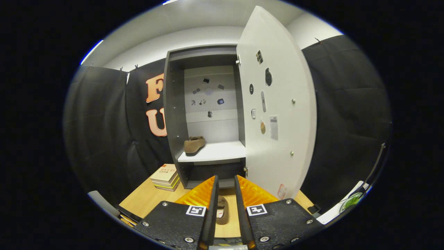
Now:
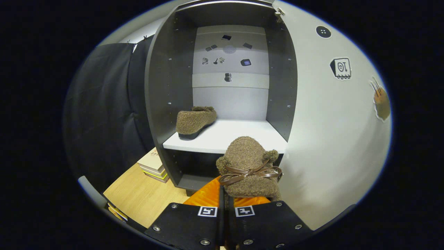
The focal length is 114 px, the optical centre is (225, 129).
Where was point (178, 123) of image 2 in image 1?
[185, 147]
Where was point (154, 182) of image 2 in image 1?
[164, 192]
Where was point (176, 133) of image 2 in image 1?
[184, 153]
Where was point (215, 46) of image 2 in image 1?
[198, 89]
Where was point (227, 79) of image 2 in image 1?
[209, 115]
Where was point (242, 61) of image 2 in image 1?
[218, 100]
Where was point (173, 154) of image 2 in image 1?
[182, 166]
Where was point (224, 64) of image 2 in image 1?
[206, 104]
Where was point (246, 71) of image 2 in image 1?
[221, 108]
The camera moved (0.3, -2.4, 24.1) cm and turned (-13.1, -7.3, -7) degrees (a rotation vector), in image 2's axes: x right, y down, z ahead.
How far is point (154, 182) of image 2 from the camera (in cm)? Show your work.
Same point in image 1: (164, 192)
Lens distortion: too large to triangulate
Depth ~ 41.8 cm
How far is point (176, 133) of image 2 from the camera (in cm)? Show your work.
Same point in image 1: (184, 153)
Lens distortion: too large to triangulate
Depth ~ 33.1 cm
